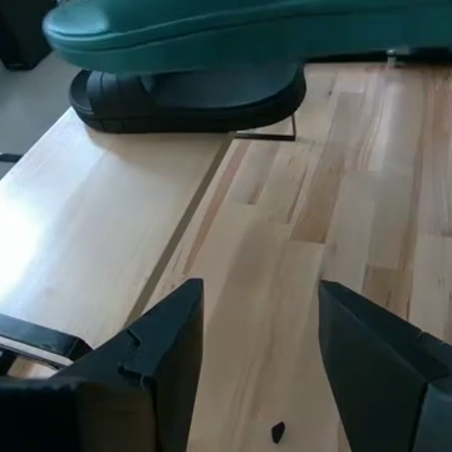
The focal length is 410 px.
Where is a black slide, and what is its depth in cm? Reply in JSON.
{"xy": [204, 101], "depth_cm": 33.7}
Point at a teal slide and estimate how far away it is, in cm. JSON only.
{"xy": [119, 37], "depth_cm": 23.0}
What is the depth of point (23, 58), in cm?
306.1
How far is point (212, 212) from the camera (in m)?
0.50
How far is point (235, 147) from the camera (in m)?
0.58
